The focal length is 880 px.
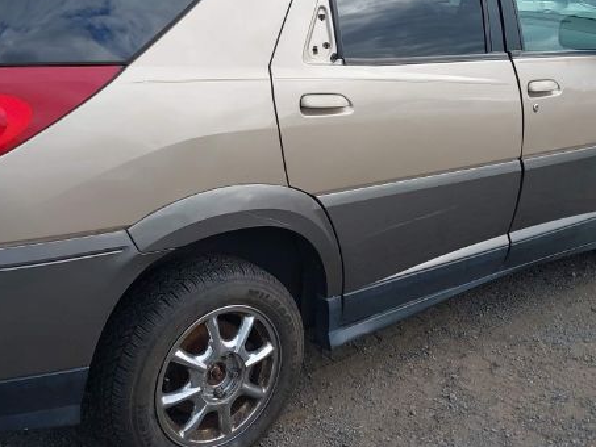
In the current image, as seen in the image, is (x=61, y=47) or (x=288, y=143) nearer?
(x=61, y=47)

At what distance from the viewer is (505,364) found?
3714 mm

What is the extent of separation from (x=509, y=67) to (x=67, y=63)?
1.86 metres

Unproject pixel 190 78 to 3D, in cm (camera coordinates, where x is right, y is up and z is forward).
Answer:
(-31, 42, 248)

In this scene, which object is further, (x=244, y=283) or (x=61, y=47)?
(x=244, y=283)

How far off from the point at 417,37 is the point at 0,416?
1.89 m

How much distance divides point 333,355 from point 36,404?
1.56m

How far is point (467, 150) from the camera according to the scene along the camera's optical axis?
10.8 feet

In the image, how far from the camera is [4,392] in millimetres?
2407

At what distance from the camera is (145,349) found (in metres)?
2.55

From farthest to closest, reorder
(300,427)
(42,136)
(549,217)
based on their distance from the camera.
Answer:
(549,217) → (300,427) → (42,136)

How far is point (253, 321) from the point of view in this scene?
282 centimetres

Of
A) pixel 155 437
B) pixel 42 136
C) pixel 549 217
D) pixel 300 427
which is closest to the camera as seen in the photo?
pixel 42 136

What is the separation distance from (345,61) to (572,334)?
188 centimetres

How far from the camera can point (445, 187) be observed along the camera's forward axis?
3.26 metres

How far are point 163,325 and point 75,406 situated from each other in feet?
1.11

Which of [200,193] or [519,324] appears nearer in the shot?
[200,193]

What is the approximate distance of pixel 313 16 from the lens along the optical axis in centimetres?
281

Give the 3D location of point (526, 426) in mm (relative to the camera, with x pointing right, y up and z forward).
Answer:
(835, -739, 3253)

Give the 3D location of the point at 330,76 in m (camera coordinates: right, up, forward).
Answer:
(0.11, 0.48, 2.82)

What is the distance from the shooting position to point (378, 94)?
2.95 meters

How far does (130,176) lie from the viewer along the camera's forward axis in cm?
237

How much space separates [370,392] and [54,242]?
1590mm
